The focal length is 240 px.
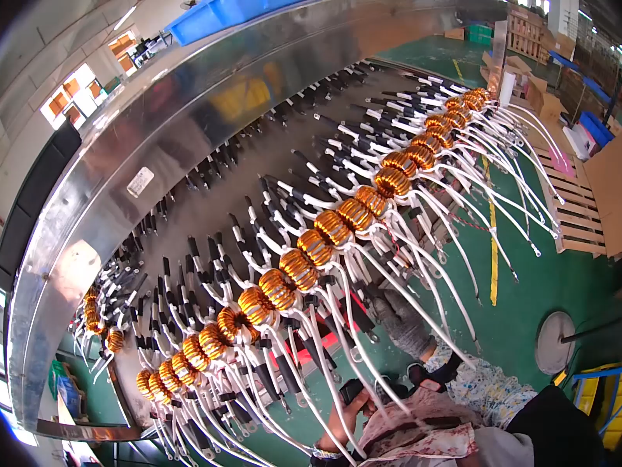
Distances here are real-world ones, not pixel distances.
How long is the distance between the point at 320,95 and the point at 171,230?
0.687 m

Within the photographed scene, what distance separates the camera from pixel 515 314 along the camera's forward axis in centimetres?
93.7

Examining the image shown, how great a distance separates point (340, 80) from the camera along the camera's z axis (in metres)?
0.785

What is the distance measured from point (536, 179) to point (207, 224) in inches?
35.06

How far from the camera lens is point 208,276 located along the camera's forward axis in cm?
46.8

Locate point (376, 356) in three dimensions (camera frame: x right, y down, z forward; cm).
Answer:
(34.2, 65.3, 111.1)

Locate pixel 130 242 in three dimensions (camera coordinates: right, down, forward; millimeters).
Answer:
(-628, 31, 659)

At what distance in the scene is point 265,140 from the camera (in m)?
0.777

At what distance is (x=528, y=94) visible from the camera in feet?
5.084

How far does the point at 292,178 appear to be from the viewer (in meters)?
0.567

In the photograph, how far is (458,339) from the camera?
102.8 cm

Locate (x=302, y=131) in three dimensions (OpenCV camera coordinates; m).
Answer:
(-0.029, -0.316, 0.697)

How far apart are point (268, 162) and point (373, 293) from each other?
1.569 ft

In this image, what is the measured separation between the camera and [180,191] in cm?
71.0

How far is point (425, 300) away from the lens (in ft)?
3.680
